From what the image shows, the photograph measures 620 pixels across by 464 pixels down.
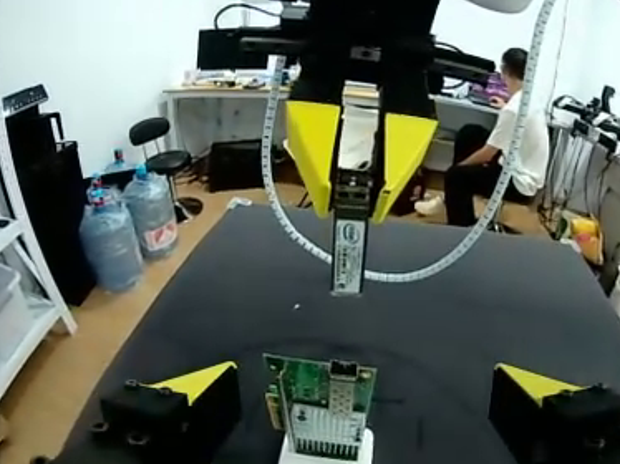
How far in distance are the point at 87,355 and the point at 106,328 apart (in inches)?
6.66

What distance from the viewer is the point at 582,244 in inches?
50.72

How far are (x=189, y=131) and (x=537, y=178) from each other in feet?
8.876

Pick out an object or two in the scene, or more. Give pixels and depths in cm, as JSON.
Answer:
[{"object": "module", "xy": [348, 242], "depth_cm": 14.3}]

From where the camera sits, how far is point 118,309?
57.02 inches

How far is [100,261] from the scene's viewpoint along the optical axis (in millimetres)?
1424

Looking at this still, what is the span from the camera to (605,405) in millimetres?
50

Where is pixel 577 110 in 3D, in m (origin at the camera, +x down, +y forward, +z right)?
(-0.828, 1.675, 1.702)

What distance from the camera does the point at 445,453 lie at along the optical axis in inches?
10.04

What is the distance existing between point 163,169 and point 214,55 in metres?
1.237

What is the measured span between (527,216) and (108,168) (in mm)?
2881

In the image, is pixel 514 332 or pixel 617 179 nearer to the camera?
pixel 514 332

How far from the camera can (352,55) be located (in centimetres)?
17.0

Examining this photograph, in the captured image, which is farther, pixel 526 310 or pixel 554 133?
pixel 554 133

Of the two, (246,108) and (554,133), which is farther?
(246,108)

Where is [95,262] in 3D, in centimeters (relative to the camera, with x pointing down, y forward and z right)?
(13.5, 143.6, -103.5)

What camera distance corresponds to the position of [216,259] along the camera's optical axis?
51.9cm

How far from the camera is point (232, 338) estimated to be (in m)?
0.388
